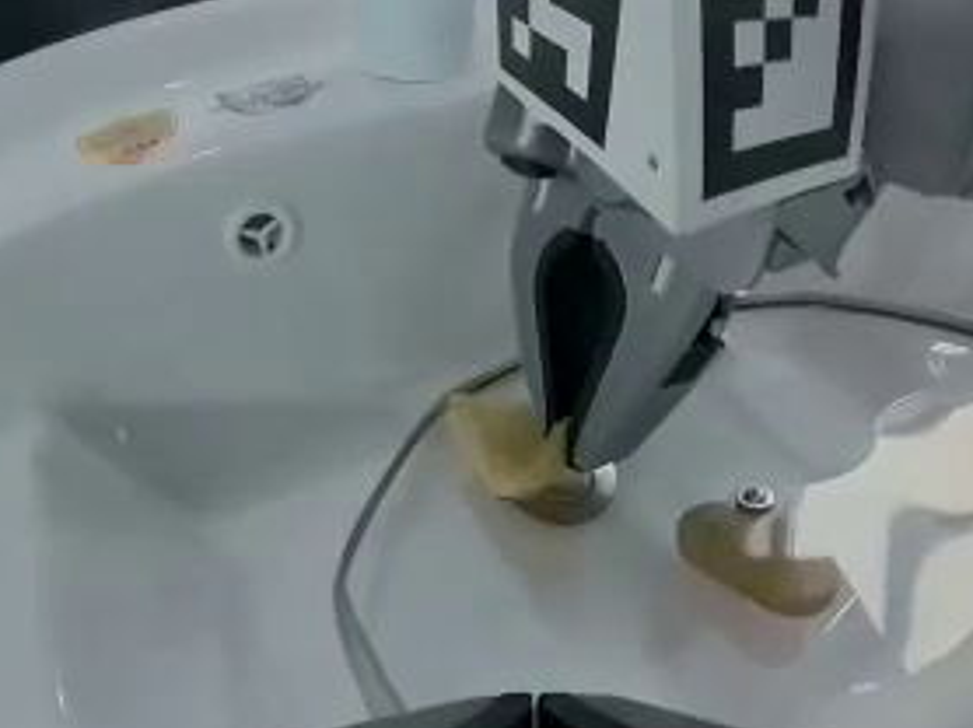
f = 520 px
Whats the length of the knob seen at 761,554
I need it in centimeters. around 5.8 centimeters
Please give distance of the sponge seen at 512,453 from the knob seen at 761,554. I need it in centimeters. around 10.8 centimeters
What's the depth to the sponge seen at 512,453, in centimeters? around 22.0 centimeters
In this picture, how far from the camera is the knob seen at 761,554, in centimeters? around 19.3 centimeters
